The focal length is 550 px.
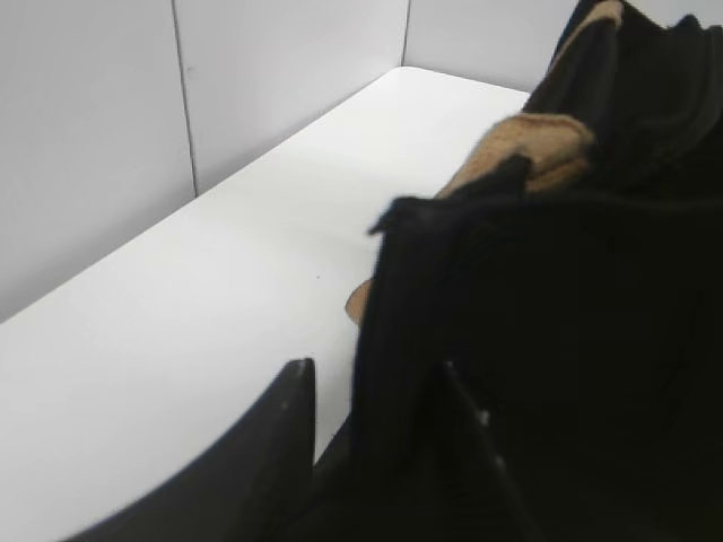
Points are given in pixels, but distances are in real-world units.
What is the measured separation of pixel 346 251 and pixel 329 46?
297 mm

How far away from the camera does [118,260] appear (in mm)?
402

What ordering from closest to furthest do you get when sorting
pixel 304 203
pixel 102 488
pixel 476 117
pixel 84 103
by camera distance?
pixel 102 488, pixel 84 103, pixel 304 203, pixel 476 117

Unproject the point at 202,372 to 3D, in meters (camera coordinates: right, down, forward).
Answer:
(-0.092, 0.070, 0.325)

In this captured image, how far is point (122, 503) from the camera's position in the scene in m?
0.258

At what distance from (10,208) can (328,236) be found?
0.708 feet

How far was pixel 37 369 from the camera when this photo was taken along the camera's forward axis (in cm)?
31.6

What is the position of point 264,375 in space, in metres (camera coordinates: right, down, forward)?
(-0.057, 0.072, 0.326)

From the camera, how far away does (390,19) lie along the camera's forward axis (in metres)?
0.748

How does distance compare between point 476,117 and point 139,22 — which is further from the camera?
point 476,117

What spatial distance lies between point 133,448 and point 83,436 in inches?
1.09

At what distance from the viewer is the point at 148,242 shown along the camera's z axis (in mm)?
424

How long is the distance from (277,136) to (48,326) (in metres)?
0.311

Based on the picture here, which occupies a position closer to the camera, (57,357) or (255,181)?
(57,357)

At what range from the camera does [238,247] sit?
1.401 ft

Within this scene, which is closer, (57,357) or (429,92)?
(57,357)

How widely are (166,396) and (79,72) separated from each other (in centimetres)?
21.0

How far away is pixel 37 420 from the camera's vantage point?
0.949ft

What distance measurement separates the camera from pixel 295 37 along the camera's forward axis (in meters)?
0.558

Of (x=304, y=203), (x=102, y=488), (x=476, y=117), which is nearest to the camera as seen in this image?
(x=102, y=488)

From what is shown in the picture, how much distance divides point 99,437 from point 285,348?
0.361ft

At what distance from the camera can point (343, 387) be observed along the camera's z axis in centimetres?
32.3

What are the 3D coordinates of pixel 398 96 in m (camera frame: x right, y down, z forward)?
(0.048, -0.205, 0.730)
